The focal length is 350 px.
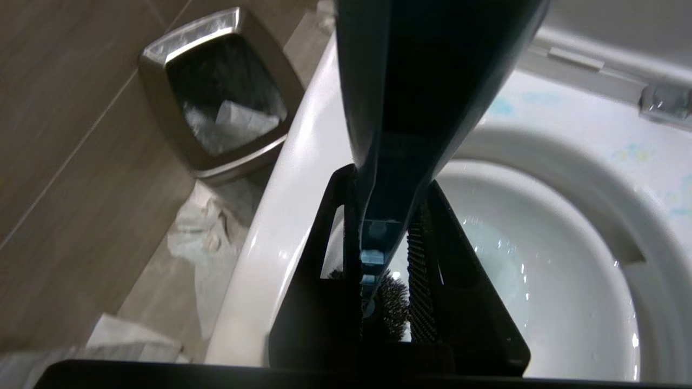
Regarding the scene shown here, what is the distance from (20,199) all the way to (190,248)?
11.74 inches

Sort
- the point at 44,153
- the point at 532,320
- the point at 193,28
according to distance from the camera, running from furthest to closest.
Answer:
the point at 193,28, the point at 44,153, the point at 532,320

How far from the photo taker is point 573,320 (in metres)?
0.33

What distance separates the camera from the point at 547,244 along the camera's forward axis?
35.0 centimetres

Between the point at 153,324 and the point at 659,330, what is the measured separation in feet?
2.37

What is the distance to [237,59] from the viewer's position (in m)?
0.52

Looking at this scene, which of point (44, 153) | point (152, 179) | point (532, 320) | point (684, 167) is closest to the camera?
point (684, 167)

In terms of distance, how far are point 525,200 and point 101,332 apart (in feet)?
2.33

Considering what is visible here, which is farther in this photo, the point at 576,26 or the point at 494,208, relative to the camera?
the point at 494,208

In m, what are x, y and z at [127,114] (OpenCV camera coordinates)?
(-0.316, -0.113, 0.501)

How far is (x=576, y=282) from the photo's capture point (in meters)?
0.33

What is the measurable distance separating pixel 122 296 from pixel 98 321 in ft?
0.17

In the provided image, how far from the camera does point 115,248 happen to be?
1.910ft

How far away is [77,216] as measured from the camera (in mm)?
489

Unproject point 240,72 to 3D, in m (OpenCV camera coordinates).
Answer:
(-0.167, -0.190, 0.548)

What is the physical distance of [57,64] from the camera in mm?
388

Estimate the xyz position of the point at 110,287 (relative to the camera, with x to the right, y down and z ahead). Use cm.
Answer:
(-41.6, 16.8, 60.7)

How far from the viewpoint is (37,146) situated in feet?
1.32

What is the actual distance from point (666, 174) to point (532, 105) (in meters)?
0.11

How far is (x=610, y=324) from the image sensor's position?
30.4 centimetres

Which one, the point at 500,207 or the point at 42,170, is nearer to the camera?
the point at 500,207

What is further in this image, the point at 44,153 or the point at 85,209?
the point at 85,209

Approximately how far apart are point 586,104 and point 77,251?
66.1cm
